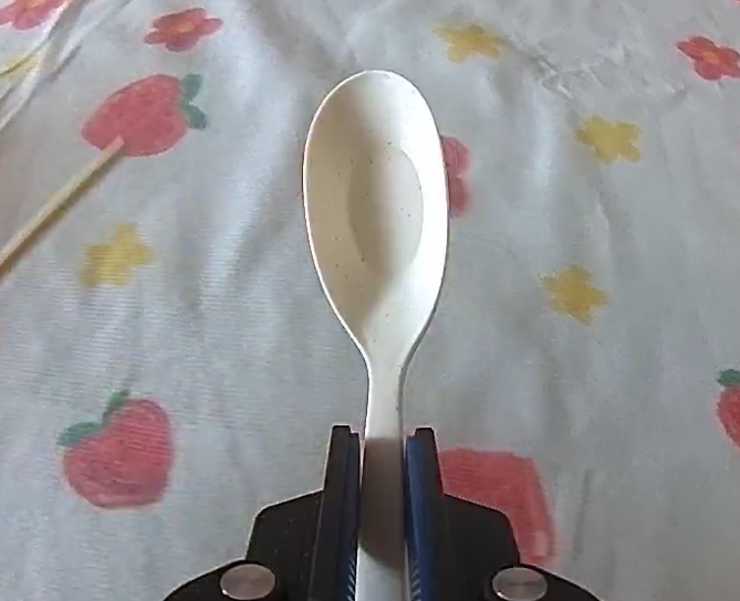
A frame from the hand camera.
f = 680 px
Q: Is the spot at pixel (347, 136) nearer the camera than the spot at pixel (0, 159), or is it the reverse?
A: spot at pixel (347, 136)
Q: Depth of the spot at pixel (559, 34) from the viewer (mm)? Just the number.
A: 280
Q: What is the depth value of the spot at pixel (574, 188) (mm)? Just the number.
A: 229
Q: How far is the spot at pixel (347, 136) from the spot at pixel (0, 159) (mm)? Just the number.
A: 180
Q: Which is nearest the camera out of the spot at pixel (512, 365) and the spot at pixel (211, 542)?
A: spot at pixel (211, 542)
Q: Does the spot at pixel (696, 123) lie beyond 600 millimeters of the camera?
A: No.
